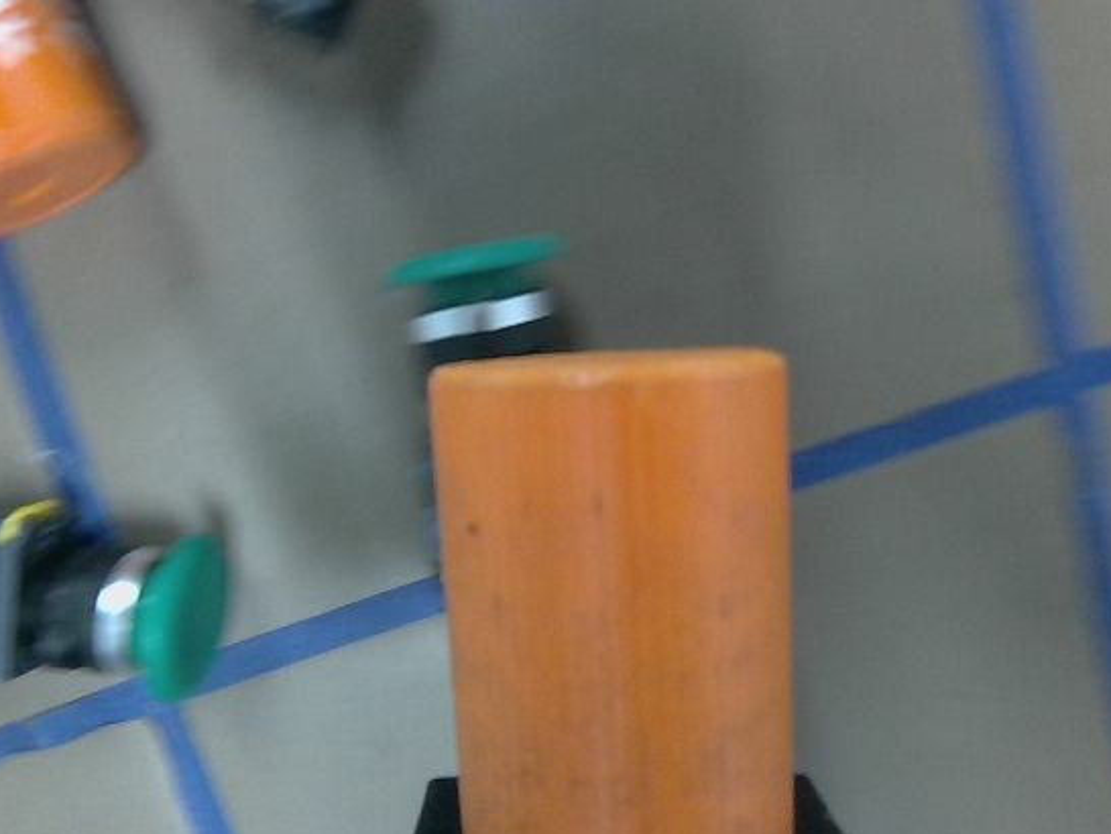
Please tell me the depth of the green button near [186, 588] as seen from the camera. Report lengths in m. Estimated at 0.202 m.
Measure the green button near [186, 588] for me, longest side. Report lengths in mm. I'd put the green button near [186, 588] at 35 mm.
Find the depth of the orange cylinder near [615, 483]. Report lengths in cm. 10.4 cm or so.
